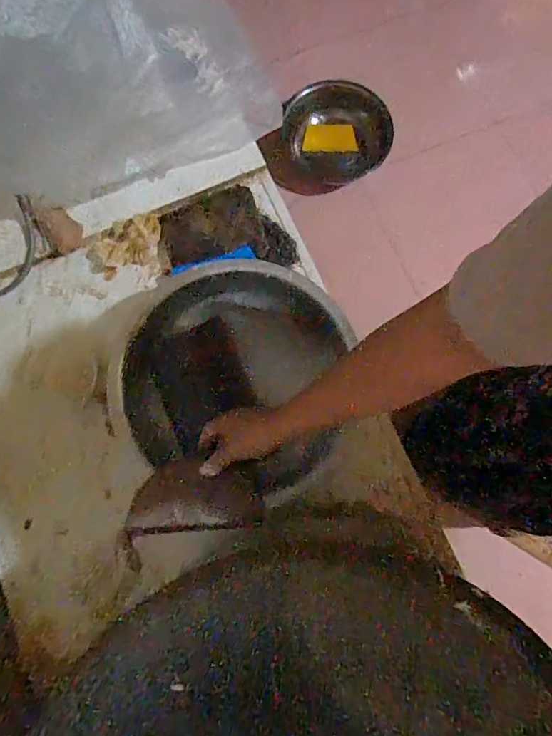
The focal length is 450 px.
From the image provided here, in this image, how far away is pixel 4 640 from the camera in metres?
0.612

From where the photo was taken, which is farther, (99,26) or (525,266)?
(99,26)

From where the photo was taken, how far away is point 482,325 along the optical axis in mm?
352

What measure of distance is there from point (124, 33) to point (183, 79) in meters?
0.091

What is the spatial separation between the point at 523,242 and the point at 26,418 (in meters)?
0.734

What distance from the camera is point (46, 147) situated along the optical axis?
698mm

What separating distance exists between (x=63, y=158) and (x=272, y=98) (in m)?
0.340

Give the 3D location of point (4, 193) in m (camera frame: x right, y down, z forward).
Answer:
(-0.415, -0.277, 0.733)

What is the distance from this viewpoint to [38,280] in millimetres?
769

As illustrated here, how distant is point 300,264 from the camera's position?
0.727m

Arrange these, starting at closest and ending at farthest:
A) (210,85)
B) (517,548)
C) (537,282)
(537,282) → (210,85) → (517,548)

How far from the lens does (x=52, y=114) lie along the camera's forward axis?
0.665m

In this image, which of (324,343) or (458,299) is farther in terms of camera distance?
(324,343)

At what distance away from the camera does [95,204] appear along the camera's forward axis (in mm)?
752

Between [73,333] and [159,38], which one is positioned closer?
[159,38]

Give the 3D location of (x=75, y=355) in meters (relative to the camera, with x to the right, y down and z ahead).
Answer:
(-0.319, -0.025, 0.766)

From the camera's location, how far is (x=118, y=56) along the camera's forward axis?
619mm

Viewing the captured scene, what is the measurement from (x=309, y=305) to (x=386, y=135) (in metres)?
0.305

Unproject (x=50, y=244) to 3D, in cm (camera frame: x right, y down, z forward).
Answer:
(-36.3, -20.8, 77.2)

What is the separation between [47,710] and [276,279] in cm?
59.0

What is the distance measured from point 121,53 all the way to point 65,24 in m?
0.068

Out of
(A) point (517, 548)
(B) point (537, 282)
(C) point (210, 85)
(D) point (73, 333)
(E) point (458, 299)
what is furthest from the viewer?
(A) point (517, 548)

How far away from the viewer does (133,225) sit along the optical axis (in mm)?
730
